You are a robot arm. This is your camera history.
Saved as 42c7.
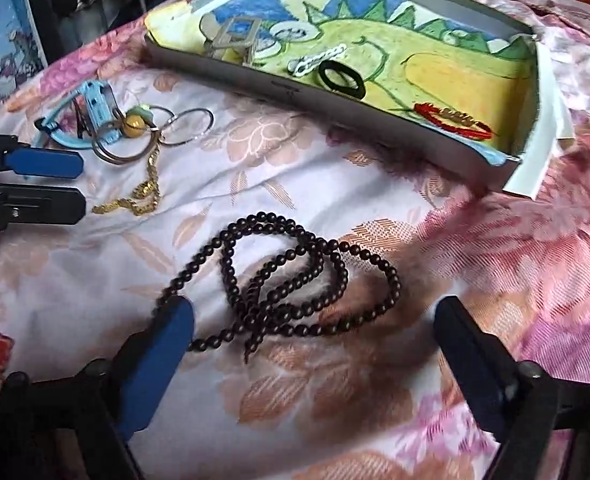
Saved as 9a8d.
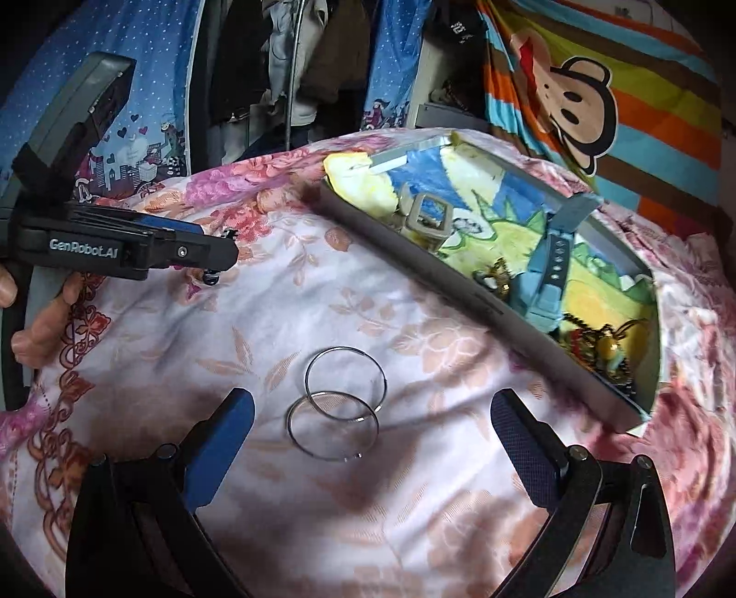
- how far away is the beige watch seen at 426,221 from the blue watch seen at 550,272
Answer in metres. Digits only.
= 0.104
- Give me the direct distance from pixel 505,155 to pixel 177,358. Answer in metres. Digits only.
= 0.595
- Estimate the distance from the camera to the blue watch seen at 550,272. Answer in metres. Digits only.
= 0.154
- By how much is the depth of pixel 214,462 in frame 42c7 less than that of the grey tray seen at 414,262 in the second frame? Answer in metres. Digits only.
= 0.116
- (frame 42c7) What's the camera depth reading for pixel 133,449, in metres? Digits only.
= 0.088
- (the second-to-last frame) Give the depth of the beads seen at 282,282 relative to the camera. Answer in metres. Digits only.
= 0.164
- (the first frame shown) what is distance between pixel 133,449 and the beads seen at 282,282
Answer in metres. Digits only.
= 0.105
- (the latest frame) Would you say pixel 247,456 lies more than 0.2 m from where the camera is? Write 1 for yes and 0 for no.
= 0
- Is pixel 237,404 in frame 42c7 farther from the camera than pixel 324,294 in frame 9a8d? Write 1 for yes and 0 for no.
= 0
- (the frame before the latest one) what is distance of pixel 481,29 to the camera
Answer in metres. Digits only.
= 0.264
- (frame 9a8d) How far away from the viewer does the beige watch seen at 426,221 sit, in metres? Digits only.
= 0.214
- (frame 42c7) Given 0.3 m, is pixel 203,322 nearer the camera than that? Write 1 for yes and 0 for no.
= 1
